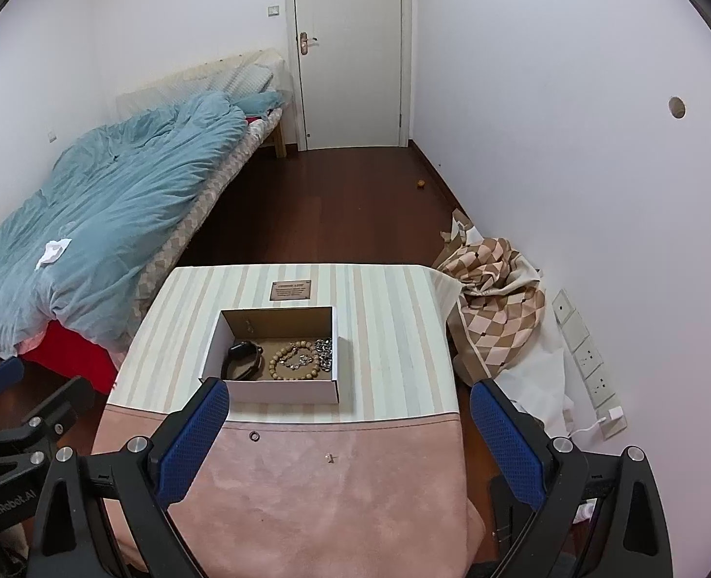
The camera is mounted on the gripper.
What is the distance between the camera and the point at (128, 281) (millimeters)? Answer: About 503 millimeters.
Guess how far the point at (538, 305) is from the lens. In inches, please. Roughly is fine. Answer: About 28 inches.
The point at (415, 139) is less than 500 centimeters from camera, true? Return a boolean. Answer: True
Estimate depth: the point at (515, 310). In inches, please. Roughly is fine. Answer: About 30 inches.
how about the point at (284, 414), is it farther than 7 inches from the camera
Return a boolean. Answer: True
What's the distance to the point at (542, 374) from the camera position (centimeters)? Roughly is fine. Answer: About 68 centimeters.
